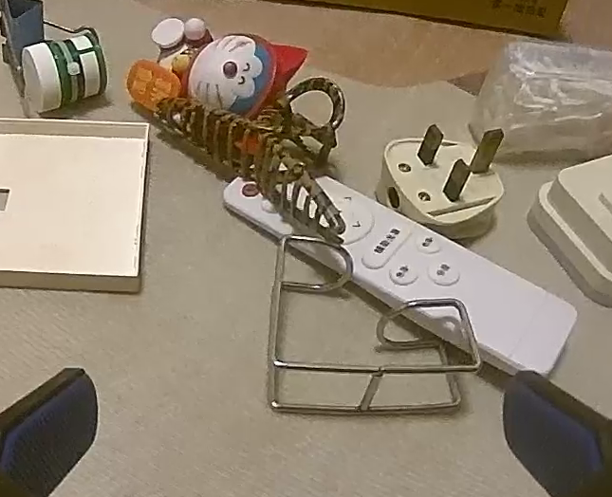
How far back from the lens is the spot at (470, 135)?
351 mm
the spot at (171, 413) or the spot at (245, 182) nearer to camera
the spot at (171, 413)
Pick the nearer of the spot at (514, 82) and the spot at (380, 468).
the spot at (380, 468)
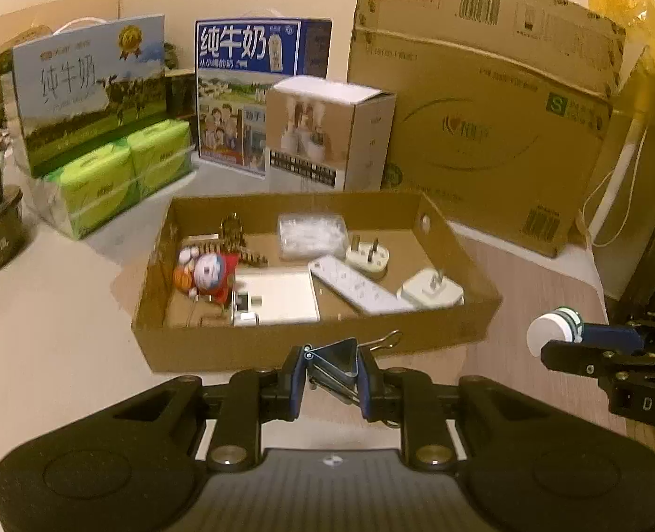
How far back from the lens is the spot at (628, 334)?
158 mm
the spot at (284, 182) or the spot at (201, 155) nearer to camera
the spot at (284, 182)
Pick the nearer of the spot at (469, 187) and the spot at (578, 34).
the spot at (578, 34)
